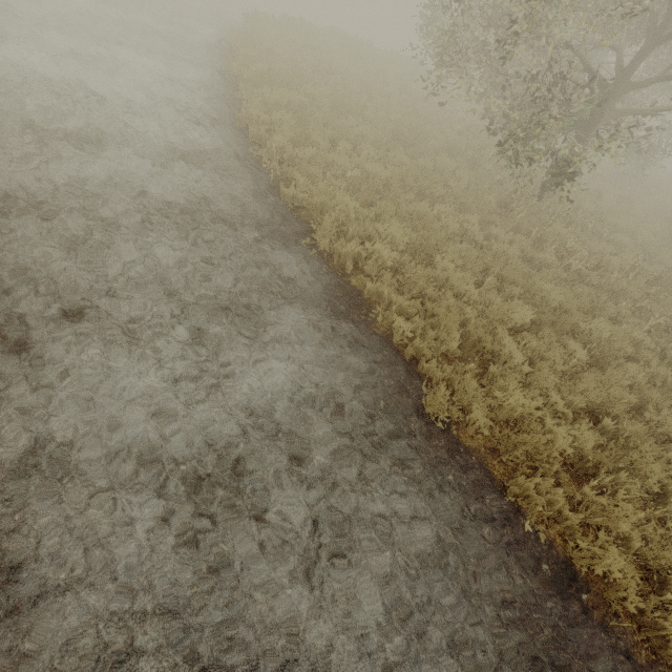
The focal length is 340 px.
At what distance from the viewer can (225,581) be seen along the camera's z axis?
2.88 m

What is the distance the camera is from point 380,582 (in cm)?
322

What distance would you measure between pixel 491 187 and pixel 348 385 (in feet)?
33.0

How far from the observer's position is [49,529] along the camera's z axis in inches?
108

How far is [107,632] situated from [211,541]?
859mm

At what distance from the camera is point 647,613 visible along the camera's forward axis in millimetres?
3551

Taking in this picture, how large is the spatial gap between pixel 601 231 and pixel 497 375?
960 cm

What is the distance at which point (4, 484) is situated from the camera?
2840 mm

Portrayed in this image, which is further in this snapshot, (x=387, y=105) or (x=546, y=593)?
(x=387, y=105)

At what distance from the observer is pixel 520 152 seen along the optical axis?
8.09 m

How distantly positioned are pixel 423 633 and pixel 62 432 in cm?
387

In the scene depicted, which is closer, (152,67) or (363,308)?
(363,308)

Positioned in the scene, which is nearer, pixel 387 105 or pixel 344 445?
pixel 344 445

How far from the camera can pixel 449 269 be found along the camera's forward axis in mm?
6199

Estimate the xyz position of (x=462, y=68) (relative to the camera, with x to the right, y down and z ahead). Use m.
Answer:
(3.92, -8.27, 10.40)

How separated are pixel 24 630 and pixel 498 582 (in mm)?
4096

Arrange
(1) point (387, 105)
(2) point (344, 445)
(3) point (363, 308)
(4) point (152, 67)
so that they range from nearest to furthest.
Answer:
(2) point (344, 445), (3) point (363, 308), (4) point (152, 67), (1) point (387, 105)

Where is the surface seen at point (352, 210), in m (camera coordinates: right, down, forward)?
(0.33, -2.53, 6.78)

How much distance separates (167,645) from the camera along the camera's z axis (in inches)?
100

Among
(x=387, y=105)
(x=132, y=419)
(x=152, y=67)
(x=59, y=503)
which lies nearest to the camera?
(x=59, y=503)

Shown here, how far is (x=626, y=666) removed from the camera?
11.0 feet

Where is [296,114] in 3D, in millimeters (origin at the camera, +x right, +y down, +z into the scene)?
(-1110, -6229, 9469)

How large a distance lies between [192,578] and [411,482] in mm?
2395
